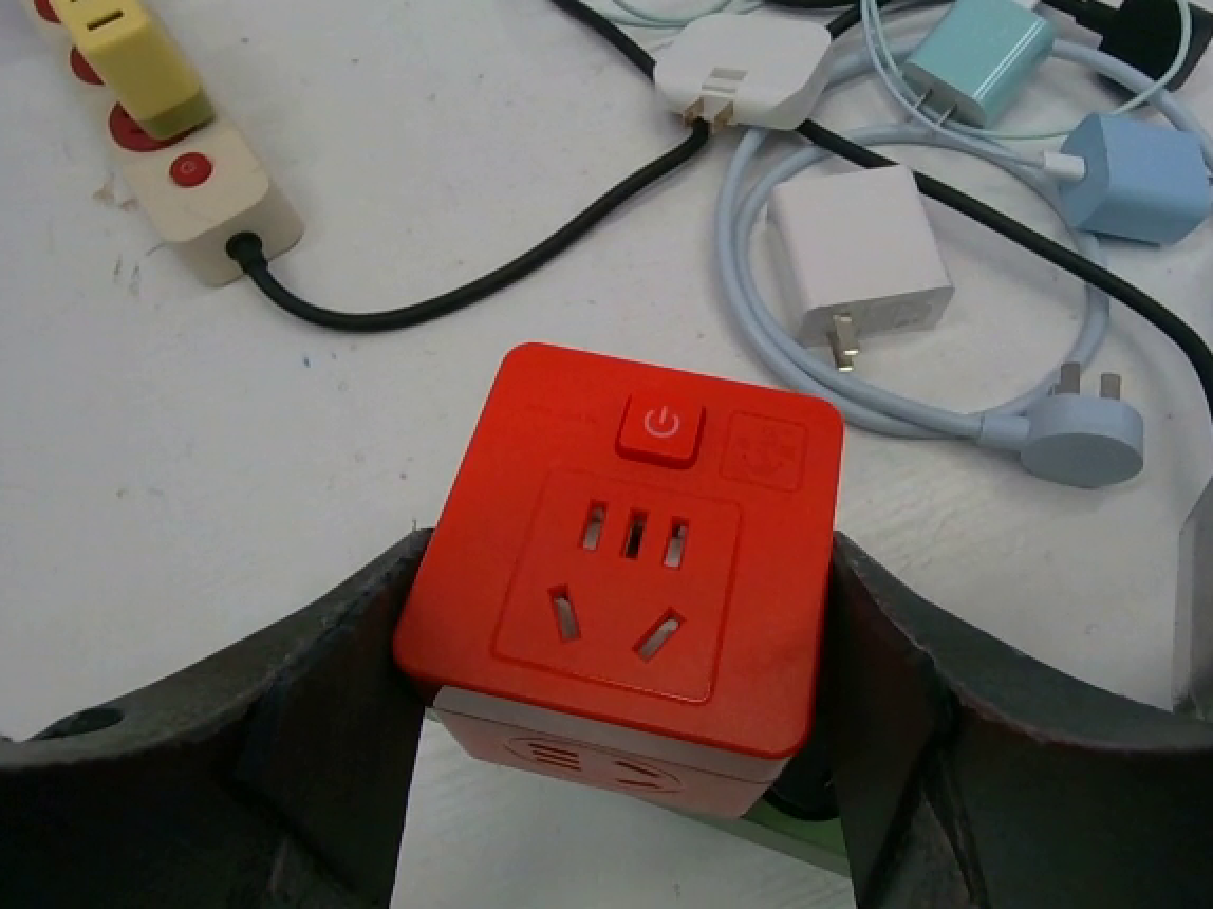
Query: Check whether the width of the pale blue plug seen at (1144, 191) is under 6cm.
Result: Yes
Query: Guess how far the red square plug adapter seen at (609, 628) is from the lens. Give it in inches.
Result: 4.5in
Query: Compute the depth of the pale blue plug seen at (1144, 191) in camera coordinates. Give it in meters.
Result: 0.292m
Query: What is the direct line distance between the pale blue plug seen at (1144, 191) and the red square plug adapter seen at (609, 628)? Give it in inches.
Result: 10.7in
